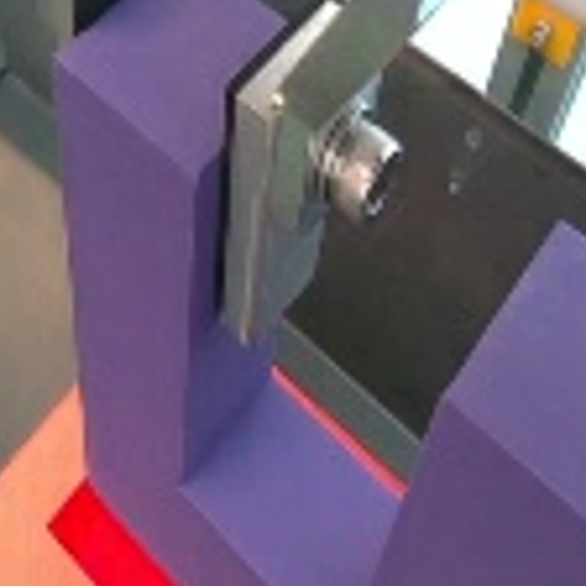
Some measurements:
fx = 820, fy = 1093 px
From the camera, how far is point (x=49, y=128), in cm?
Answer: 57.3
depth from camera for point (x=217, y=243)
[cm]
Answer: 13.7
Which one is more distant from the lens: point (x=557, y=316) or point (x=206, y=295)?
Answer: point (x=206, y=295)
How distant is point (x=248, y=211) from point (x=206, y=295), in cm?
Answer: 1.9
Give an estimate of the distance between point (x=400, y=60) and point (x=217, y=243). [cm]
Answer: 31.1
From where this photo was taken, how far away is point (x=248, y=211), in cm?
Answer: 12.8
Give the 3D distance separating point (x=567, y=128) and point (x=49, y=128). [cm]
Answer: 33.4
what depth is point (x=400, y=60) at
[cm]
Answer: 43.1
